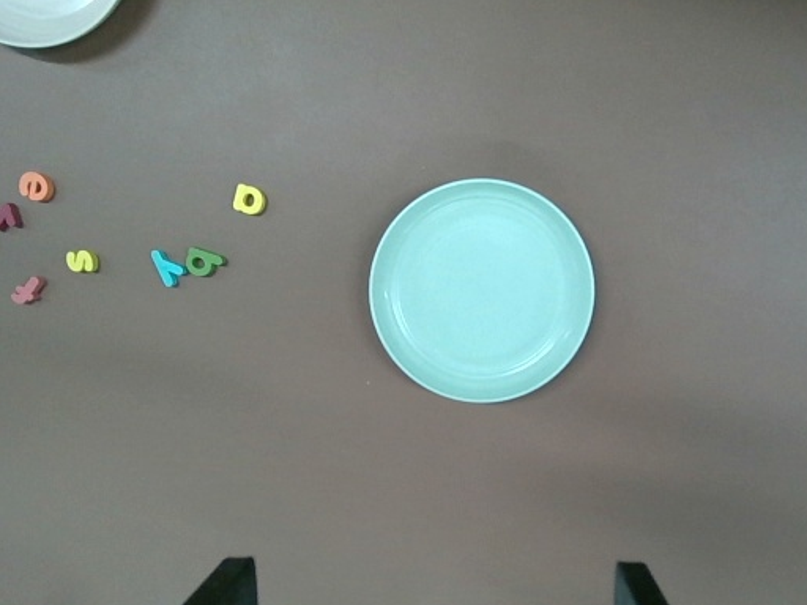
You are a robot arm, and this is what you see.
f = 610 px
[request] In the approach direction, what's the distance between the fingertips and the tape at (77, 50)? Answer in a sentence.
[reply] I can't tell, because I don't see any tape.
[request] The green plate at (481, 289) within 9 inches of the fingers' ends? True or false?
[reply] false
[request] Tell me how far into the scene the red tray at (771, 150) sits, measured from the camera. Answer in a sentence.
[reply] I can't spot any red tray.
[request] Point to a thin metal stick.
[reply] I don't see any thin metal stick in this image.
